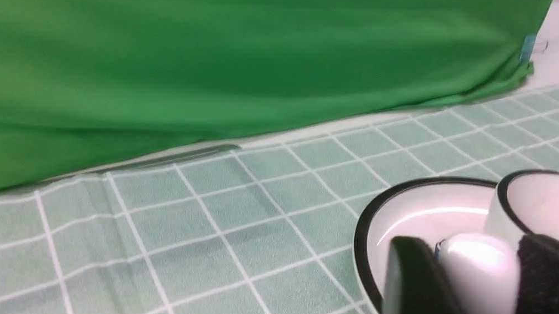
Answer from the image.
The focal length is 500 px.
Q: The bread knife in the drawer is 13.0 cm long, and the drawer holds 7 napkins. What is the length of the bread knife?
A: The bread knife is 13.0 cm long.
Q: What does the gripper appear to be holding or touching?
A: It appears to be holding or touching a pale, pinkish rounded object.
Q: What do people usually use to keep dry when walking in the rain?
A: People usually use an umbrella or a raincoat.
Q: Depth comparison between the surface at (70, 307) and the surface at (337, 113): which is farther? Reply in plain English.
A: That would be the surface at (337, 113).
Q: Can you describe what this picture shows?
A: A blurry dark gripper with a pale pinkish rounded object at its tips is next to white, black-rimmed dishes on a checked tablecloth, with green fabric behind.
